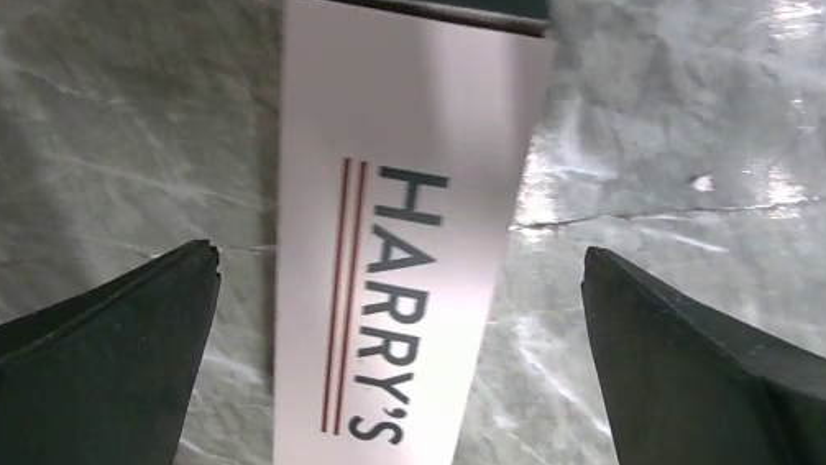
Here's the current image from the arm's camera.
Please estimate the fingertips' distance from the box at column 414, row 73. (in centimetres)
4.3 centimetres.
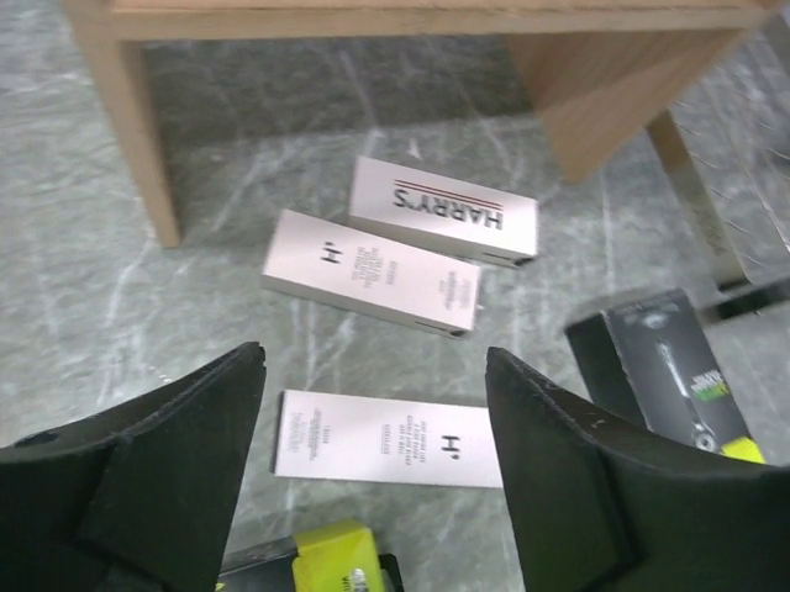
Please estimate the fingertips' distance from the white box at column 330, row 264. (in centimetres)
22.3 centimetres.
